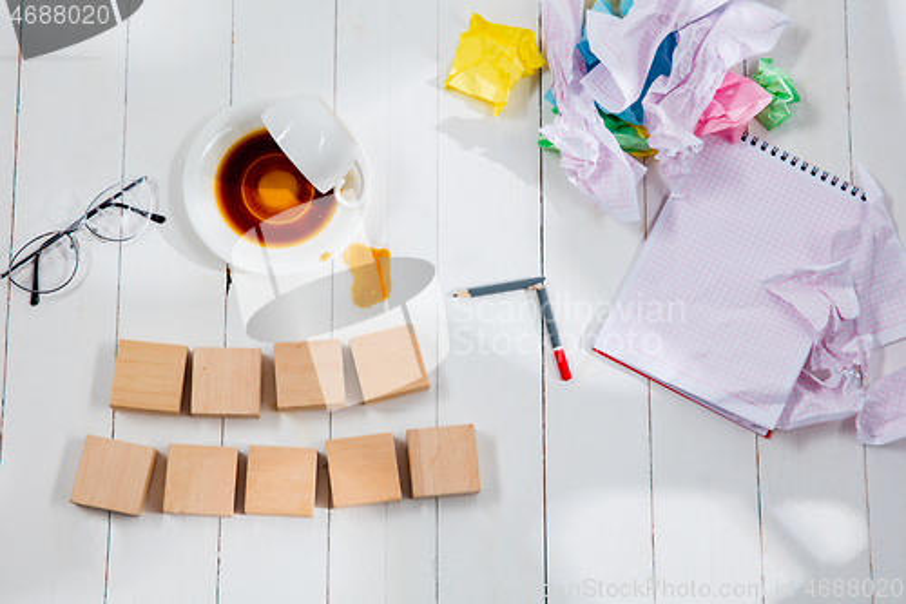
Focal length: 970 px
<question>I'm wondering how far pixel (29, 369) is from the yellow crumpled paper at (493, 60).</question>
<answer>17.9 inches.</answer>
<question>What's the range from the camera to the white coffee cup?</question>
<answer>28.6 inches.</answer>
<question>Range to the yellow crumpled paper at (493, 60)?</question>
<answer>31.4 inches.</answer>
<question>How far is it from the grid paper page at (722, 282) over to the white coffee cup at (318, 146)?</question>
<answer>13.7 inches.</answer>
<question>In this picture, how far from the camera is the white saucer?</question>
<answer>30.2 inches.</answer>
